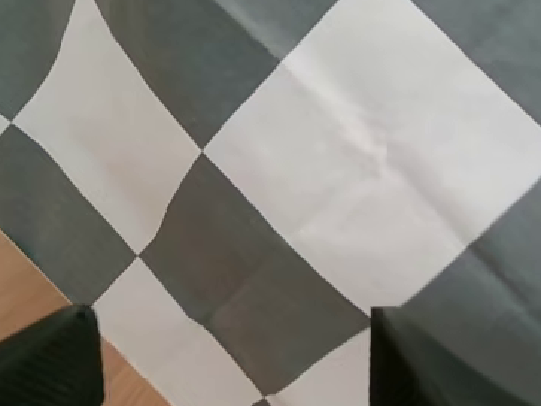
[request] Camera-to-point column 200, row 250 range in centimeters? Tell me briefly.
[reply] Looks like 43.4 cm.
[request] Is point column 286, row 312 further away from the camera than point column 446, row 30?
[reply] yes
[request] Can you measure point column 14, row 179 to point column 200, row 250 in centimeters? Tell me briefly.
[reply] They're about 19.4 cm apart.
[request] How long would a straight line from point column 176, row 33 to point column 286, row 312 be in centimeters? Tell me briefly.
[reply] Around 20.2 cm.
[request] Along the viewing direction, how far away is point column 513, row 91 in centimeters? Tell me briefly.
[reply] Close to 31.0 cm.
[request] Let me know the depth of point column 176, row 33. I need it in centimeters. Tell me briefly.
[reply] I'd estimate 36.2 cm.
